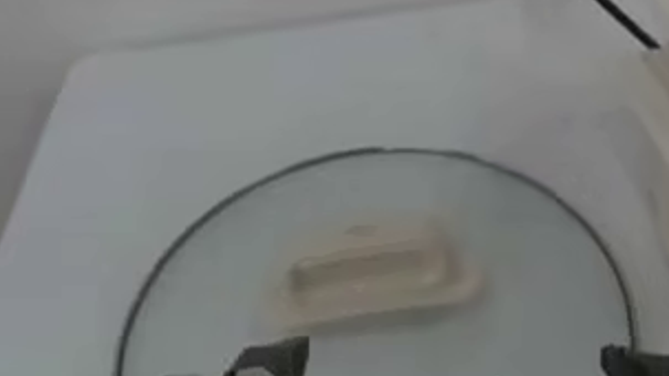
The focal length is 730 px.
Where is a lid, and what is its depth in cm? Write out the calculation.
Location: (407, 255)
Edge pixels: (138, 303), (619, 277)
Apparent span = √((619 − 138)² + (303 − 277)²) = 482 px
Real span ≈ 27.9 cm
Distance = focal length × real span ÷ apparent span = 730 × 27.9 ÷ 482 = 42.3 cm
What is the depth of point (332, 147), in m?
0.514
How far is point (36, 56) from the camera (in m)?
0.614
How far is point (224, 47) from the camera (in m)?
0.617
